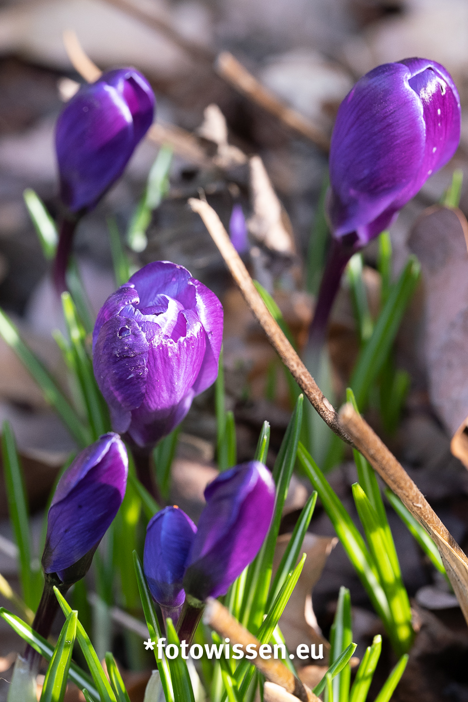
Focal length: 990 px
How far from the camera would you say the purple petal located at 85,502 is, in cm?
19.4 cm
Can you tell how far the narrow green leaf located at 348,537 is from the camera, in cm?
23.3 cm
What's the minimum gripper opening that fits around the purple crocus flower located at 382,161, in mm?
24 mm
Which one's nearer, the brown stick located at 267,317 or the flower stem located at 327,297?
The brown stick
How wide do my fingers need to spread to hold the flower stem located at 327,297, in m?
0.004 m
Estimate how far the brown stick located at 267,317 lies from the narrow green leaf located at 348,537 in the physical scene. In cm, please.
5.9 cm
